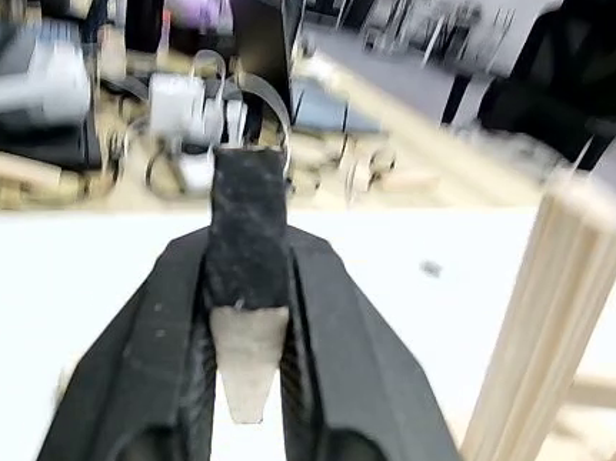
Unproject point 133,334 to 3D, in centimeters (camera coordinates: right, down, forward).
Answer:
(-2.6, 1.5, 6.1)

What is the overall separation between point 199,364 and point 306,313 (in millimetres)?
18

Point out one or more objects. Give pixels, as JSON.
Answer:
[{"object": "black office chair", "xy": [575, 72]}]

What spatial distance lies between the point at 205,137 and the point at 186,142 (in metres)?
0.026

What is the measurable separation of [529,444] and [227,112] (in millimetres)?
507

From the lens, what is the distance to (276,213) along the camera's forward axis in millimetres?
73

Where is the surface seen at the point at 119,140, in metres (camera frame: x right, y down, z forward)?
(-0.285, -0.137, 0.623)

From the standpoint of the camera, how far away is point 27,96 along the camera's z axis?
457mm

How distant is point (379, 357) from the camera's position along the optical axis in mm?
63

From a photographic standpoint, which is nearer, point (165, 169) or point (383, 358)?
point (383, 358)

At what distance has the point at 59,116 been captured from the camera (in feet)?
1.607

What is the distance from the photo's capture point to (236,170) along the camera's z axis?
0.249ft

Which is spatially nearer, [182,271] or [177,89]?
[182,271]

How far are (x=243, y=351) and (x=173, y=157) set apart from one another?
1.797 ft

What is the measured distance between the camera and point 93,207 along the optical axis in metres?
0.474

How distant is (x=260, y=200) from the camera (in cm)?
7.3

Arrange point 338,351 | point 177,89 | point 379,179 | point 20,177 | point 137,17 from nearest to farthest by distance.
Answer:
point 338,351 → point 20,177 → point 177,89 → point 379,179 → point 137,17

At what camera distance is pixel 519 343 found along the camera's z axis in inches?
8.66
